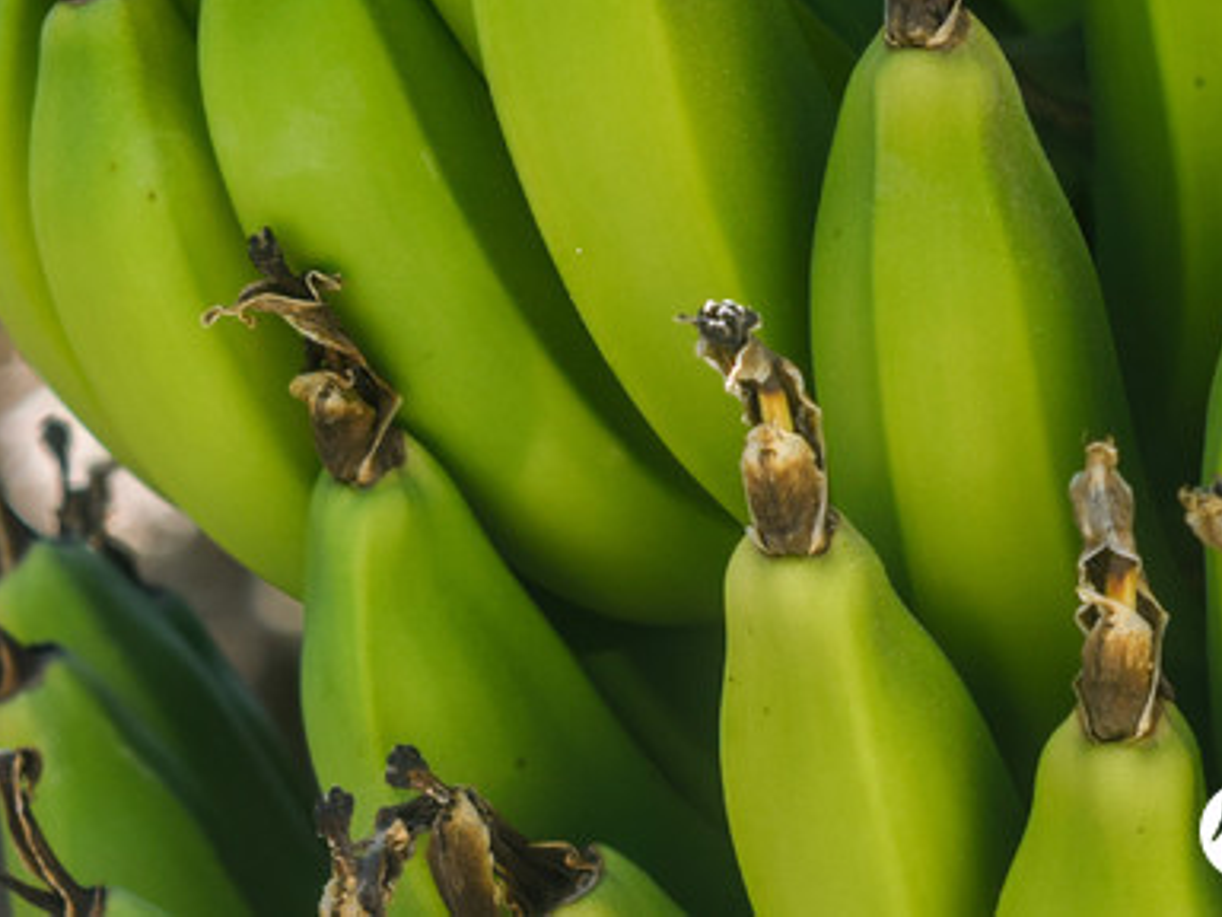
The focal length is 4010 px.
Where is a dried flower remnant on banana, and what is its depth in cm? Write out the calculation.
Position in the image: (1115, 609)
Edge pixels: (1099, 440), (1128, 740)
Size in the image = sqrt((1128 - 1099)^2 + (740 - 440)^2) = 301 px
Real size ≈ 3.5 cm
Distance from the camera = focal length * real size / size in the image = 4010 * 3.5 / 301 = 46.6 cm
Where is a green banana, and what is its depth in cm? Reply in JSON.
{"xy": [956, 297], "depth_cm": 49.5}
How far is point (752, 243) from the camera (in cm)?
52.2
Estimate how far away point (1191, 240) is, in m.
0.53
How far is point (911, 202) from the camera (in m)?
0.49
